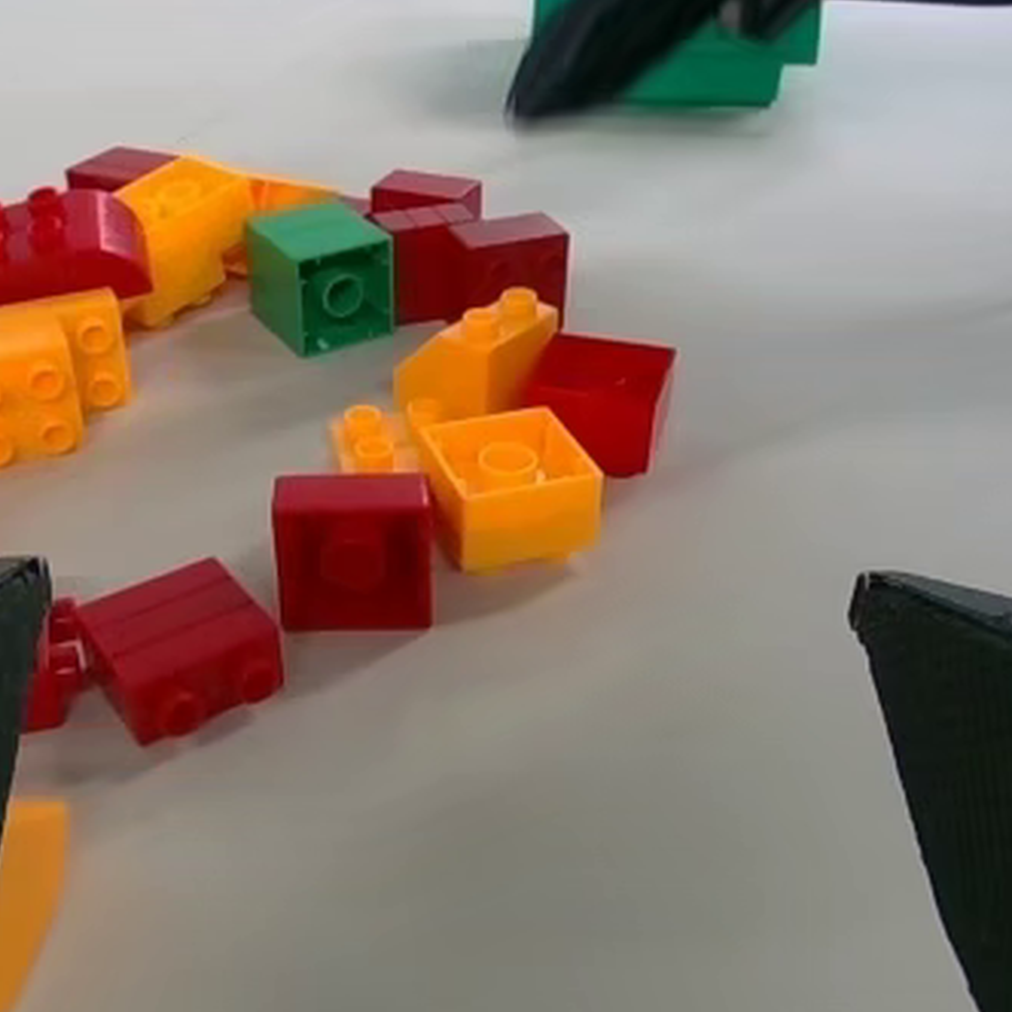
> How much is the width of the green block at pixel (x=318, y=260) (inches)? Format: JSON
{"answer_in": 1.7}
